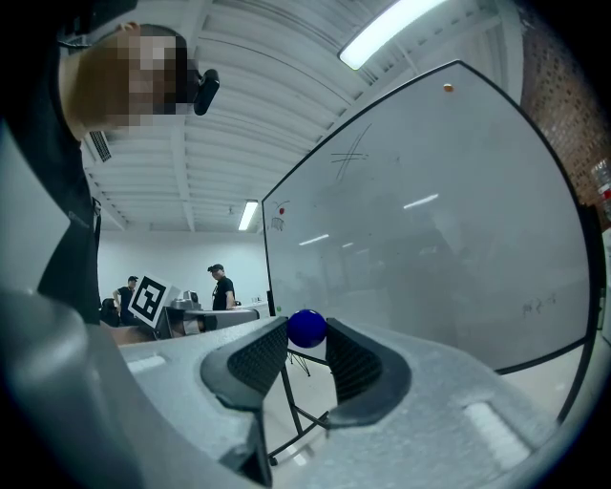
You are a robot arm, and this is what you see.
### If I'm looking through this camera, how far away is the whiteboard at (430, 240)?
28.5cm

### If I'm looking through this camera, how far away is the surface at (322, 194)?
54.1cm

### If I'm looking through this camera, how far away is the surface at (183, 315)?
16.1cm

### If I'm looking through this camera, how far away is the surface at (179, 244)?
286.5cm

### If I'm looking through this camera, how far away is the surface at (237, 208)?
299.7cm

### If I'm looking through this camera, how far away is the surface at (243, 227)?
302.7cm

